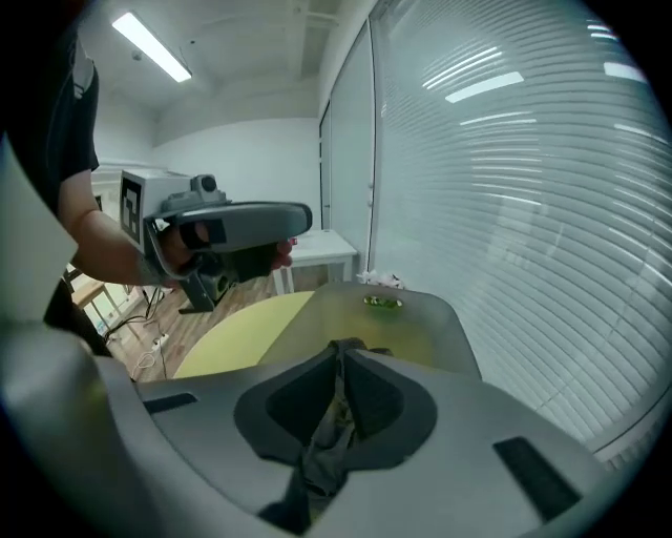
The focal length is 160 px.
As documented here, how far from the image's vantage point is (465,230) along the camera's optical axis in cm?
33.9

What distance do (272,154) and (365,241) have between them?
239.3 cm

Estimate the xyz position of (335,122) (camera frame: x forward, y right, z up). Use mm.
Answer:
(1239, -23, 1477)

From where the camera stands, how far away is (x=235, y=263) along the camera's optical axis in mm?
153

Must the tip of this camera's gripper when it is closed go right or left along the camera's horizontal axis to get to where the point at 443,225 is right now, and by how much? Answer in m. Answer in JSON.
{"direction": "right", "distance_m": 0.319}

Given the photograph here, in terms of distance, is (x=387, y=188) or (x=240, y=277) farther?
(x=387, y=188)

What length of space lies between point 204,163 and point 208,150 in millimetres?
220

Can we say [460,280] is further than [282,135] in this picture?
No

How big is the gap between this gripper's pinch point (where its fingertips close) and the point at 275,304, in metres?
0.58

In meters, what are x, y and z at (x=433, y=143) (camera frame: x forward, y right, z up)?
(0.369, 0.294, 0.395)

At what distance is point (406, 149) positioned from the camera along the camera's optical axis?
49.0 cm

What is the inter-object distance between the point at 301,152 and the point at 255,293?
2296 mm

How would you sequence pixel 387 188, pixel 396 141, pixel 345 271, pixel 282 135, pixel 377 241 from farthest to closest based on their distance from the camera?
pixel 282 135 → pixel 345 271 → pixel 377 241 → pixel 387 188 → pixel 396 141

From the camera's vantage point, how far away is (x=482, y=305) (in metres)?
0.31

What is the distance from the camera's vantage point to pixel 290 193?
245.6 centimetres

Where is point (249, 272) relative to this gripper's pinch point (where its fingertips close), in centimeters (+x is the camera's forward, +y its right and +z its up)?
(5.9, -9.3, 5.1)

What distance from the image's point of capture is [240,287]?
2083mm

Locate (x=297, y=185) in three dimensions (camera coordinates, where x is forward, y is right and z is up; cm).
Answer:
(242.5, -66.9, 142.9)

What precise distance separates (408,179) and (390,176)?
13.9cm

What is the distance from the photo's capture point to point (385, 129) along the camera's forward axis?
576mm

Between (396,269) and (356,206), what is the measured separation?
573mm

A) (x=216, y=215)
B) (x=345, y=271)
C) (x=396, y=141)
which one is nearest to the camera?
(x=216, y=215)

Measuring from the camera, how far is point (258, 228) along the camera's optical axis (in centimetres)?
10.5

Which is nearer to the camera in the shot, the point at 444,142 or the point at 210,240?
the point at 210,240

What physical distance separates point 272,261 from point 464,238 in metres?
0.45

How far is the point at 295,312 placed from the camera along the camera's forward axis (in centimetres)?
58.5

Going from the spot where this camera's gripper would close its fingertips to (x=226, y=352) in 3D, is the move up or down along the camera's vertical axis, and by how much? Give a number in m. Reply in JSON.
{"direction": "down", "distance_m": 0.203}
